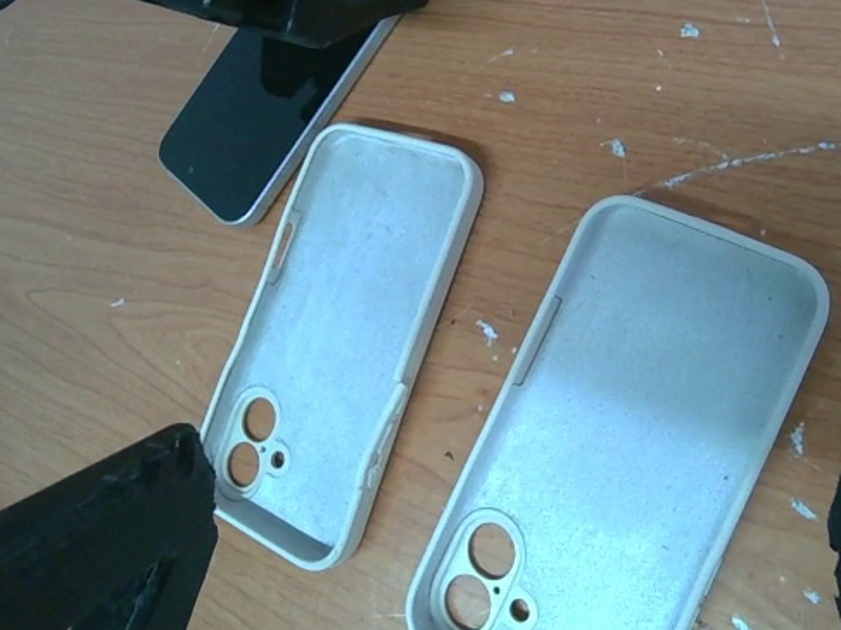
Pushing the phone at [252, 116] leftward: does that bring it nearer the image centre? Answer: no
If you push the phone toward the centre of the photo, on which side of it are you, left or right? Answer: left
